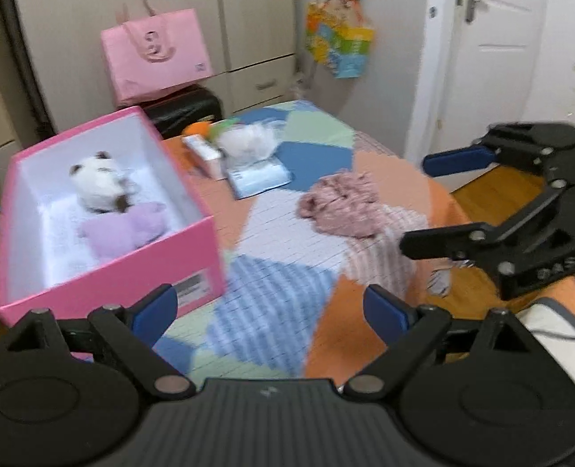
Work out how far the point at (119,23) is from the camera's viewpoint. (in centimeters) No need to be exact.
81 cm.
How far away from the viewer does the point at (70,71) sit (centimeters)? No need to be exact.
80 cm.
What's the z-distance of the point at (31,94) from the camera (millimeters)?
907 mm.
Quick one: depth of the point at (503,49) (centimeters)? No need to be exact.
96 cm.
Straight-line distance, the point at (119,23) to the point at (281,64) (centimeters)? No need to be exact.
74 cm.
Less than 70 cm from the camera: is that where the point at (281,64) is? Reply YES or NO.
NO.
